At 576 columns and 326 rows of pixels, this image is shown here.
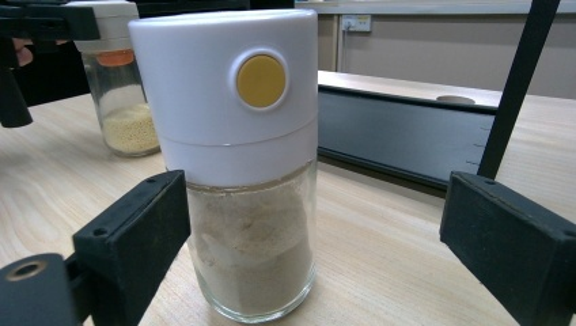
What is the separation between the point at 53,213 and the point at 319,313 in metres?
0.205

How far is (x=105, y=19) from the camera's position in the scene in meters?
0.236

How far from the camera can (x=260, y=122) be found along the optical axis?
3.52 inches

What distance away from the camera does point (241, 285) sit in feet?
0.396

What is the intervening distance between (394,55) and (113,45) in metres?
1.446

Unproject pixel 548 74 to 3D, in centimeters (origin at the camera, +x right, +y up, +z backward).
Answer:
(98.9, 33.9, -111.5)

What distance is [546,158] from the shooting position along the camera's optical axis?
0.267m

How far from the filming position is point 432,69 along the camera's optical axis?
136.3 centimetres

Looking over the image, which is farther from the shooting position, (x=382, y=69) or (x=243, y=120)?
(x=382, y=69)

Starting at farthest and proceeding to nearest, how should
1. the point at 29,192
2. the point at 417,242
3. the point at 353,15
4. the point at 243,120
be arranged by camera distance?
the point at 353,15, the point at 29,192, the point at 417,242, the point at 243,120

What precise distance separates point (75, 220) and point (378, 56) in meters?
1.552

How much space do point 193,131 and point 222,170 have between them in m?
0.015

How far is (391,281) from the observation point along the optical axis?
6.03 inches

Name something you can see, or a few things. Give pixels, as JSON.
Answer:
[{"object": "yellow button", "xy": [262, 82]}]

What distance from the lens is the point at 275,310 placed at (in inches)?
5.13

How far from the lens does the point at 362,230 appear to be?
7.41 inches

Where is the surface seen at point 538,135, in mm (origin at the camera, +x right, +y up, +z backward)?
(267, 30, -312)

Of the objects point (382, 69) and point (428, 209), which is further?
point (382, 69)
